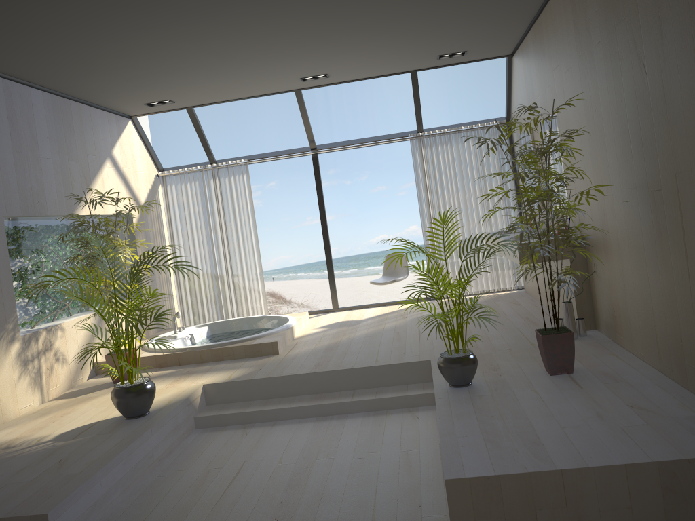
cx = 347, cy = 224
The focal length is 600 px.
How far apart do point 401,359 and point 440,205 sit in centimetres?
303

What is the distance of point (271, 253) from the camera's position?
1767 cm

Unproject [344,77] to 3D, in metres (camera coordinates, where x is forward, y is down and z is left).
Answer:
(6.80, -1.66, 0.03)

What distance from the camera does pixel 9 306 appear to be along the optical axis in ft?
15.5

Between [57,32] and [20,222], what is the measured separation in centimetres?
171

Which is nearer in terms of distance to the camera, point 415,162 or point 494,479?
point 494,479

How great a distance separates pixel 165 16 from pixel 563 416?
362 cm

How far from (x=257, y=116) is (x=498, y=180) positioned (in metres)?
11.5

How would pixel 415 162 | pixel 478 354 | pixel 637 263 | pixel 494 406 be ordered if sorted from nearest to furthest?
pixel 494 406 < pixel 637 263 < pixel 478 354 < pixel 415 162

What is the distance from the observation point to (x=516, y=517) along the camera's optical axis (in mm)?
2547

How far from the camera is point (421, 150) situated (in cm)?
745

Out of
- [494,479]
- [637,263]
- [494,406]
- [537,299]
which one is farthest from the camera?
[537,299]

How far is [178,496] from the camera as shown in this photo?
11.2 ft

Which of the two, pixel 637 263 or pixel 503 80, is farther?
pixel 503 80

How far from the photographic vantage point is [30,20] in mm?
3977

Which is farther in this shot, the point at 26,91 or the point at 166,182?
the point at 166,182

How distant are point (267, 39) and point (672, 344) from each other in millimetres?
3744

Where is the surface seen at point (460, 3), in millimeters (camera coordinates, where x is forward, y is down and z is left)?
(4820, -1772, -907)

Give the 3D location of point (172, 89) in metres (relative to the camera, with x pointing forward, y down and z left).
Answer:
(6.27, -1.41, 1.83)

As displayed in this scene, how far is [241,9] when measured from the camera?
431 cm

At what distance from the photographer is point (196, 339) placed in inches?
266

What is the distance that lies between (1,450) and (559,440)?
3.39 metres

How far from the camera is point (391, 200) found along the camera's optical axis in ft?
58.6
